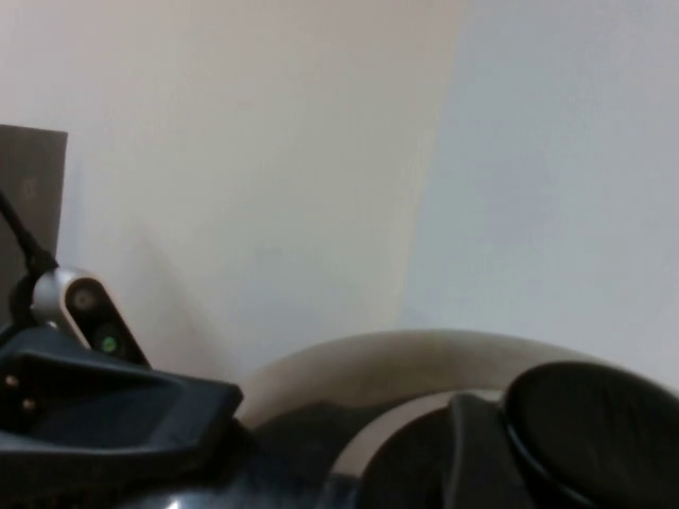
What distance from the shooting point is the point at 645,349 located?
66.4 cm

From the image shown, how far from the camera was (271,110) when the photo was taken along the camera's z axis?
0.950 meters

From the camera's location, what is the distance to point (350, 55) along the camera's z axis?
952mm

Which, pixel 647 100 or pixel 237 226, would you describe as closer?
pixel 647 100

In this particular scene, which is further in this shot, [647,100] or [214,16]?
[214,16]

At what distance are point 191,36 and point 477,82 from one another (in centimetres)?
40.4

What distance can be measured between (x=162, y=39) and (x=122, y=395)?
0.856 meters

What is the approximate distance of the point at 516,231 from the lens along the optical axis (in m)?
0.820

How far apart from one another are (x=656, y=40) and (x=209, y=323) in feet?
2.358

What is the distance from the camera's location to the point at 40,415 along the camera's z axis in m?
0.141

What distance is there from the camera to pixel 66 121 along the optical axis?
906 mm

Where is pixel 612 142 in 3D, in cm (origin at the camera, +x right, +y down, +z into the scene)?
(29.6, -13.5, 69.8)

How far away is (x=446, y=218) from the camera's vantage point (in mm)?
946

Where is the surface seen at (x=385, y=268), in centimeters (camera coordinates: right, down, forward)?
(7.9, 0.1, 105.1)

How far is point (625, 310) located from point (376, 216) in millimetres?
439

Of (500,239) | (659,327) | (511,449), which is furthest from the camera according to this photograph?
(500,239)

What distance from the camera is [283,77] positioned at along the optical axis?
94.0cm

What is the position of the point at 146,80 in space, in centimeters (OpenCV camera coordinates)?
(-26.8, -26.5, 91.0)

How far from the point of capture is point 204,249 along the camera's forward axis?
99.4cm

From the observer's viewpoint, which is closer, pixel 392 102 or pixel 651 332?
pixel 651 332

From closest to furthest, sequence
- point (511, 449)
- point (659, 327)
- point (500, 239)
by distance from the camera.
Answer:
point (511, 449), point (659, 327), point (500, 239)

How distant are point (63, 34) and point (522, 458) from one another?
3.096ft

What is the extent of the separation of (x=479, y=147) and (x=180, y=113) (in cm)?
42.6
